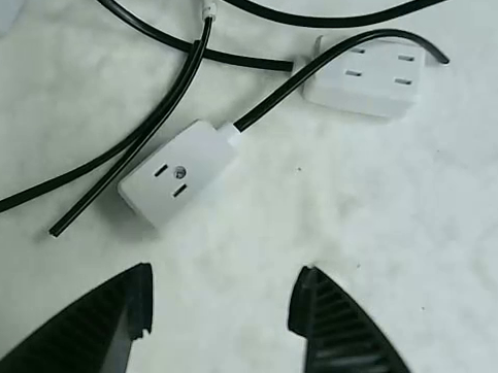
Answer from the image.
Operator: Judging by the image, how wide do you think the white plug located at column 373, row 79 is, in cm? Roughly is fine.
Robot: 4
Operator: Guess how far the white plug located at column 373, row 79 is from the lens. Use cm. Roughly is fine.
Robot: 21
